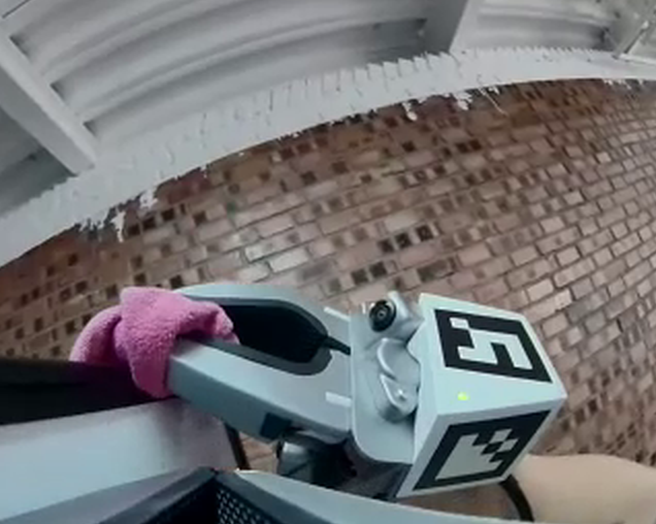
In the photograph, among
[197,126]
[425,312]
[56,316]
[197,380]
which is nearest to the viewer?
[197,380]

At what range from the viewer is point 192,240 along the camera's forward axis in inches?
36.35

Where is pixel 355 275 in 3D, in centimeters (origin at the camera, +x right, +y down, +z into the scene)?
(8.2, 3.8, 92.8)

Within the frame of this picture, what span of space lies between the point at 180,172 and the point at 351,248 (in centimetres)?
64.7

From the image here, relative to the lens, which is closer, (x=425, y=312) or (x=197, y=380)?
(x=197, y=380)

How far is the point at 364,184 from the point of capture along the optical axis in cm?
103.9

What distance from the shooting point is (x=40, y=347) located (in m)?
0.748

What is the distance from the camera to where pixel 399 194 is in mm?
1038

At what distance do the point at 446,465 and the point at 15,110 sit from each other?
138.7 cm

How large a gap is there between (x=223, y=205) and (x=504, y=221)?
92.9 centimetres

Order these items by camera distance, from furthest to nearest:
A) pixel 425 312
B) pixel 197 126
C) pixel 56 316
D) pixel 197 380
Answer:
pixel 197 126, pixel 56 316, pixel 425 312, pixel 197 380

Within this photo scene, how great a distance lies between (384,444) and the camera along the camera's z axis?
130 mm

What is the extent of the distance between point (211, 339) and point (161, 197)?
3.327 ft

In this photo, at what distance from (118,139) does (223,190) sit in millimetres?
652

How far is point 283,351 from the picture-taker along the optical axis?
0.187m

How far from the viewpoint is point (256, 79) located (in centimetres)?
128.1

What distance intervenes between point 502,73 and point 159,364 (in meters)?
1.804

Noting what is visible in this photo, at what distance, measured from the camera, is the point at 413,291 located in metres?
0.928

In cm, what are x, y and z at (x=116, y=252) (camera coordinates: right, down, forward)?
(-69.6, -5.3, 89.0)

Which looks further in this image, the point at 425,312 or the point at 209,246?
the point at 209,246

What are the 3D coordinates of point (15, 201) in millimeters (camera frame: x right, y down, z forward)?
(-1327, -337, 947)

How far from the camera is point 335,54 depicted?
1396 mm

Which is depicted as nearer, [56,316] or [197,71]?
[56,316]
